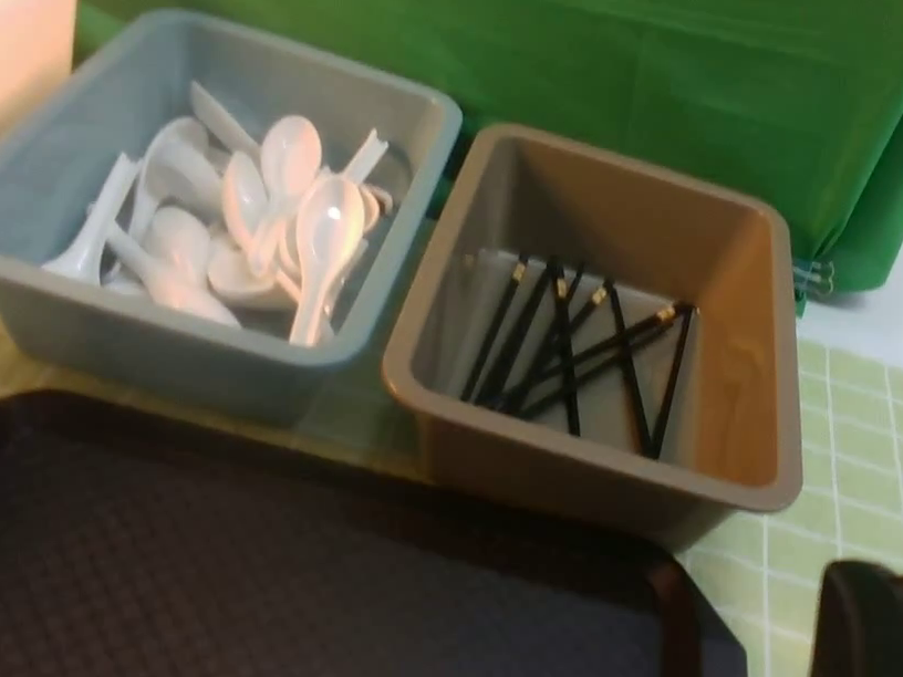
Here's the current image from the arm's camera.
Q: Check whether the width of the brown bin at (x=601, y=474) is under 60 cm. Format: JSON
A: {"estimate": true}
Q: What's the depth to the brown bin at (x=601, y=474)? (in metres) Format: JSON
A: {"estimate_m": 0.515}
